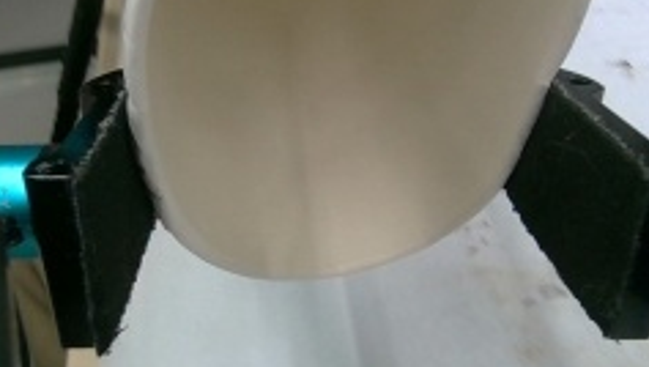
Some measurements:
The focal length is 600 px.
Could you work out the distance between the surface at (507,182) and the surface at (590,108)?
=> 0.025 meters.
How far away does the surface at (590,108) sit from the point where this was shot?
=> 0.088 meters.
How far does the surface at (395,45) sit from the surface at (527,247)?
=> 0.144 meters.
From where the camera stands, is the surface at (45,99) or the surface at (568,228) closer?
=> The surface at (568,228).
What's the length of the vector from the surface at (45,99) to the surface at (568,228)?
=> 1.408 meters.
Which is farther away in this picture, the surface at (507,182) or the surface at (527,247)?
=> The surface at (527,247).
The surface at (395,45) is how far from the camera?
=> 0.113 meters.
